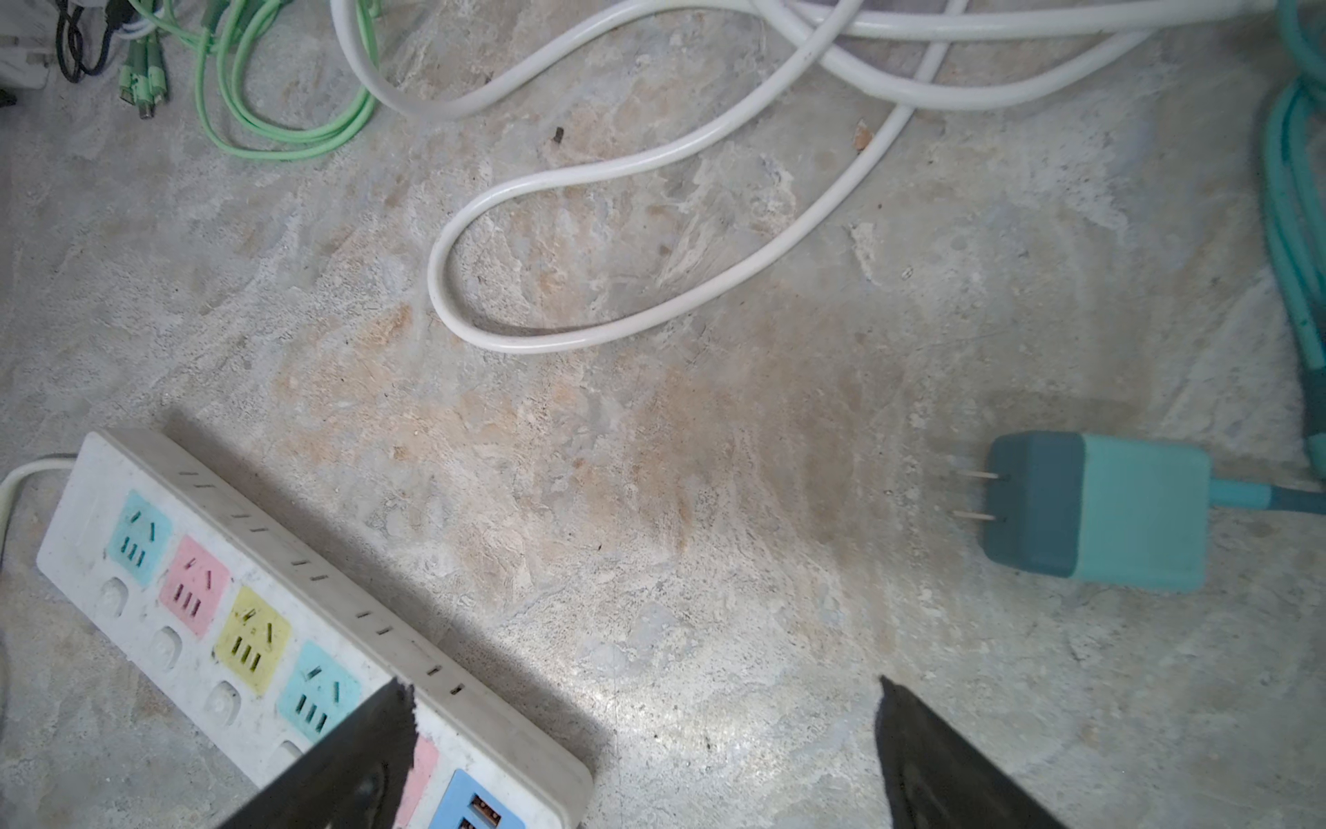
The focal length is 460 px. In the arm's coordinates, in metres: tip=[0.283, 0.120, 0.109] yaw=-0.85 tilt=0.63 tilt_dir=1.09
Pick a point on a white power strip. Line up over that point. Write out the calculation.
White power strip: at (242, 623)
Where the gripper would land: (695, 608)
Error right in the picture ≈ -0.199 m
Error up in the picture ≈ -0.009 m
Picture right, in the arm's axes = (cos(yaw), sin(yaw)) = (cos(-0.85), sin(-0.85)) = (0.660, -0.751)
Picture up, in the arm's axes = (-sin(yaw), cos(yaw)) = (0.751, 0.660)
Move = error right × picture right + error up × picture up = -0.199 × (0.660, -0.751) + (-0.009) × (0.751, 0.660) = (-0.138, 0.144) m
Target = tip + move = (0.283, 0.120) + (-0.138, 0.144) = (0.145, 0.264) m
Length of the move = √((-0.138)² + 0.144²) = 0.199 m
Lined up before moving (within 0.02 m)? 0.199 ≥ 0.02, so no
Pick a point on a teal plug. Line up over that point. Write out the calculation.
Teal plug: at (1098, 505)
Where the gripper would land: (695, 608)
Error right in the picture ≈ 0.122 m
Error up in the picture ≈ 0.039 m
Picture right, in the arm's axes = (cos(yaw), sin(yaw)) = (cos(-0.85), sin(-0.85)) = (0.660, -0.751)
Picture up, in the arm's axes = (-sin(yaw), cos(yaw)) = (0.751, 0.660)
Move = error right × picture right + error up × picture up = 0.122 × (0.660, -0.751) + 0.039 × (0.751, 0.660) = (0.110, -0.066) m
Target = tip + move = (0.283, 0.120) + (0.110, -0.066) = (0.393, 0.054) m
Length of the move = √(0.110² + (-0.066)²) = 0.128 m
Lined up before moving (within 0.02 m)? 0.128 ≥ 0.02, so no
